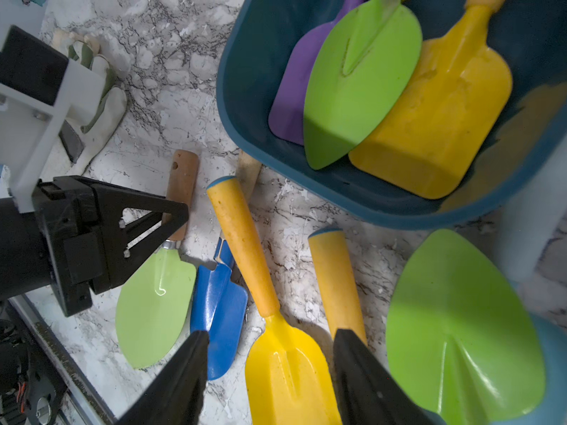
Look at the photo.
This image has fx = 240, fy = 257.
the big green blade at pixel column 462, row 346 forward offset from the jaw tips along the gripper's pointing direction: 1 inch
the big green blade at pixel column 462, row 346 side-to-side offset from the gripper axis: right 4 inches
